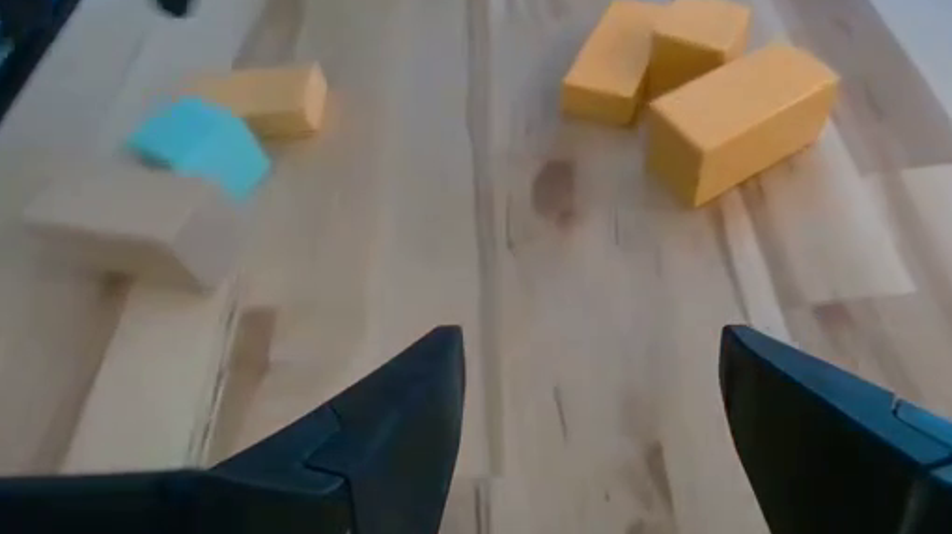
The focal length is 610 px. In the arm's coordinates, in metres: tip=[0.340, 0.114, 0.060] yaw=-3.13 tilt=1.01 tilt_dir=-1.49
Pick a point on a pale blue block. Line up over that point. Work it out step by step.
Pale blue block: pixel (196, 140)
Where the gripper would land: (611, 471)
Offset right in the picture: about -0.141 m
Offset up in the picture: about 0.111 m
Picture right, in the arm's axes = (cos(yaw), sin(yaw)) = (cos(-3.13), sin(-3.13)) = (-1.000, -0.012)
Picture up, in the arm's axes = (-sin(yaw), cos(yaw)) = (0.012, -1.000)
Move = offset right * picture right + offset up * picture up = -0.141 * (-1.000, -0.012) + 0.111 * (0.012, -1.000) = (0.142, -0.109) m
Goal = tip + move = (0.340, 0.114) + (0.142, -0.109) = (0.482, 0.005) m
Distance to move = sqrt(0.142^2 + (-0.109)^2) = 0.179 m
Lined up already (within 0.02 m)? 0.179 >= 0.02, so no
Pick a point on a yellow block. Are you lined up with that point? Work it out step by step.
Yellow block: pixel (740, 116)
Where the gripper would land: (611, 471)
Offset right in the picture: about 0.049 m
Offset up in the picture: about 0.103 m
Picture right, in the arm's axes = (cos(yaw), sin(yaw)) = (cos(-3.13), sin(-3.13)) = (-1.000, -0.012)
Picture up, in the arm's axes = (-sin(yaw), cos(yaw)) = (0.012, -1.000)
Move = offset right * picture right + offset up * picture up = 0.049 * (-1.000, -0.012) + 0.103 * (0.012, -1.000) = (-0.048, -0.104) m
Goal = tip + move = (0.340, 0.114) + (-0.048, -0.104) = (0.292, 0.010) m
Distance to move = sqrt((-0.048)^2 + (-0.104)^2) = 0.115 m
Lined up (within 0.02 m)? 0.115 >= 0.02, so no
